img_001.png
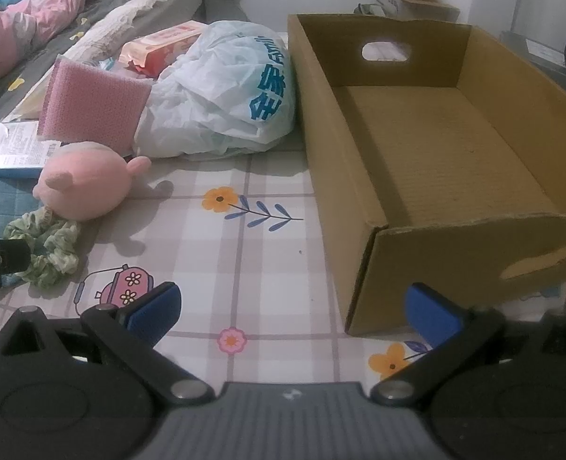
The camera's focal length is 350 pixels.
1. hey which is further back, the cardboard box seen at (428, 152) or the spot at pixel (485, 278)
The cardboard box seen at (428, 152) is further.
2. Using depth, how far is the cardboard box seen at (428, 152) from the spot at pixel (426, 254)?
I'd say 257 millimeters.
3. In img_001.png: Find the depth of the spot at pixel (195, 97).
Its depth is about 337 millimeters.
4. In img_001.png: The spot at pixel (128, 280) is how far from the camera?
Depth: 287 millimeters.
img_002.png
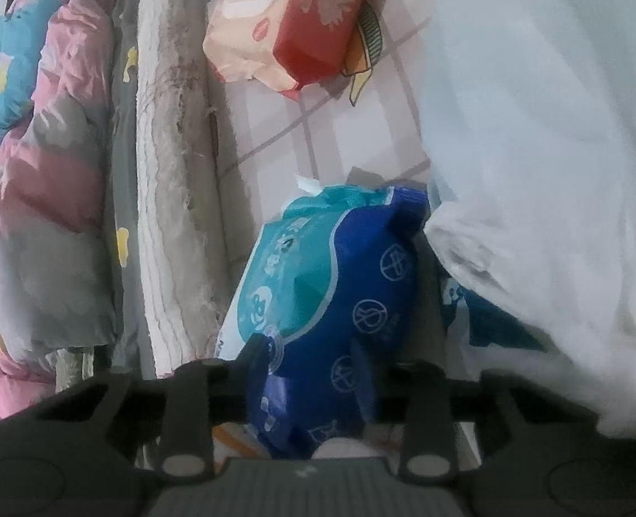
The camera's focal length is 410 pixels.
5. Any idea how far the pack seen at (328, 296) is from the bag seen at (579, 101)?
Around 107 millimeters.
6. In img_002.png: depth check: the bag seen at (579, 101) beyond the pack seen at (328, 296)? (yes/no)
No
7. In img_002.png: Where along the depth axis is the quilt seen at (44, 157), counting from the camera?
Somewhere near 533 millimeters.
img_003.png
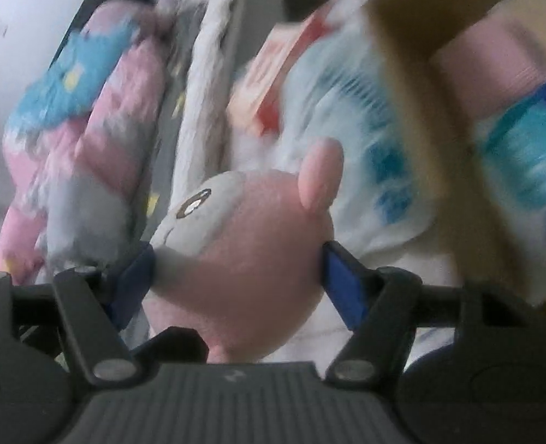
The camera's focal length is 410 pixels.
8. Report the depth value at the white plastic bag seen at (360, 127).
Roughly 303 millimeters.
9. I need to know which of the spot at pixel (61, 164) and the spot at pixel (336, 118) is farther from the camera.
The spot at pixel (61, 164) is deeper.
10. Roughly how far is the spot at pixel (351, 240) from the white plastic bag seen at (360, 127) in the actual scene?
About 88 millimeters.
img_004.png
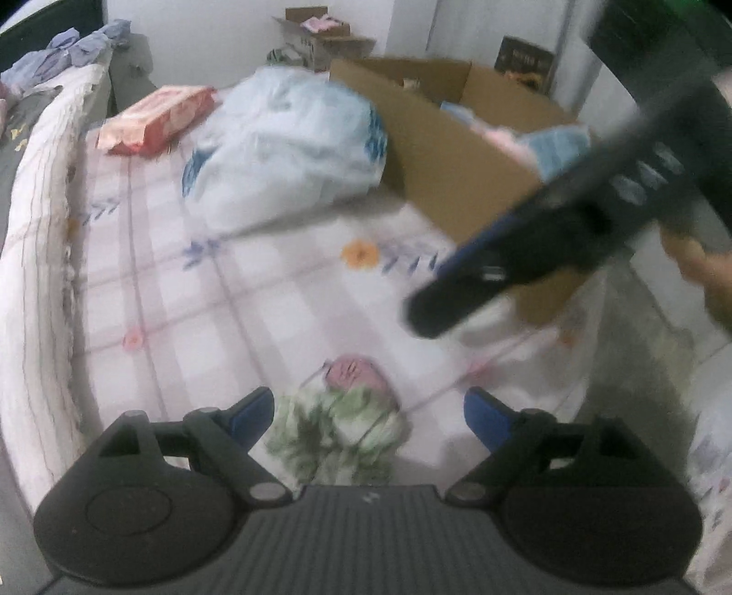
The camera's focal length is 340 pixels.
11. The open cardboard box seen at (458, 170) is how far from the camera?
It's about 284 millimeters away.
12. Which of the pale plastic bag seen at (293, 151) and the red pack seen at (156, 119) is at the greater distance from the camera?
The red pack.
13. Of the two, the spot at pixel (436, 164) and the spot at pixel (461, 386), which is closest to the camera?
The spot at pixel (461, 386), it seems.
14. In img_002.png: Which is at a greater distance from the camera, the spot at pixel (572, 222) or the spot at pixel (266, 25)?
The farther one is the spot at pixel (266, 25).
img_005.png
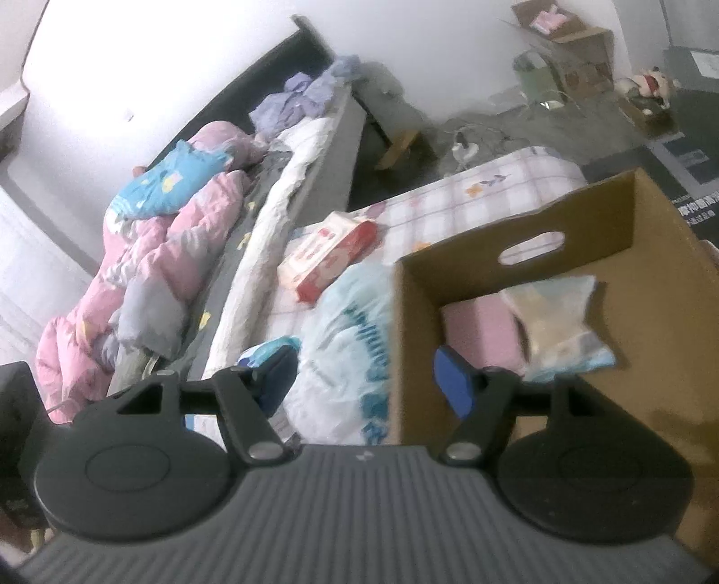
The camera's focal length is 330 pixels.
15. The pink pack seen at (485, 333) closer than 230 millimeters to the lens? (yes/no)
No
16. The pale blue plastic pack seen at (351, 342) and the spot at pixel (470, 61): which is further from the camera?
The spot at pixel (470, 61) lies farther out.
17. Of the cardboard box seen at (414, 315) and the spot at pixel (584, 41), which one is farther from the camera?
The spot at pixel (584, 41) sits farther back.
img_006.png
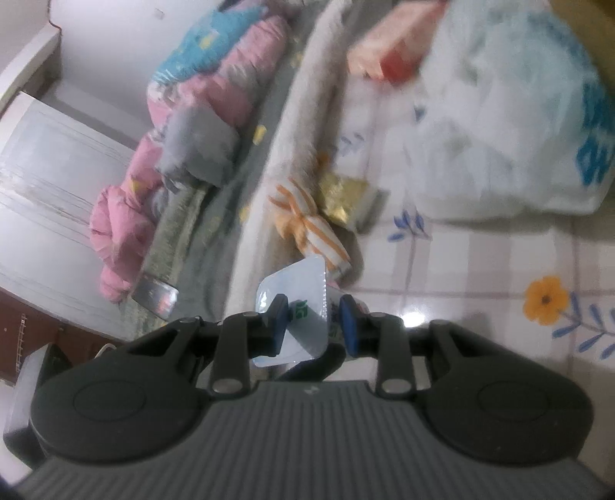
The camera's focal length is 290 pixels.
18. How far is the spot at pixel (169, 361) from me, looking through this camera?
It's about 62 millimeters away.
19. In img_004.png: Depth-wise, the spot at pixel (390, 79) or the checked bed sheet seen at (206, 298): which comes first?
The checked bed sheet seen at (206, 298) is in front.
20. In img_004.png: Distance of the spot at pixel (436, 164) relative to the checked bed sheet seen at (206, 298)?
Straight line: 242 millimeters.
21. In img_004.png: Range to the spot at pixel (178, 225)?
I'd estimate 306 millimeters.
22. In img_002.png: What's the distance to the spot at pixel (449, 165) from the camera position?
About 111 millimeters from the camera.
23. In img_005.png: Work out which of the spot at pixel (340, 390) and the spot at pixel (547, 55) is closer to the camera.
The spot at pixel (340, 390), by the look of it.
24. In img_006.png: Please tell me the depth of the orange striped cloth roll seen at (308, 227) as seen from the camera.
The orange striped cloth roll seen at (308, 227) sits about 319 millimeters away.
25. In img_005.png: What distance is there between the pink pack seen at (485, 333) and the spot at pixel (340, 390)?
~168 millimeters
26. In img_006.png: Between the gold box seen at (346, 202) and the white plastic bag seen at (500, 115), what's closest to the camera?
I'd say the white plastic bag.
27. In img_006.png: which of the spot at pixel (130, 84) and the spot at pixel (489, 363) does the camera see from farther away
The spot at pixel (130, 84).
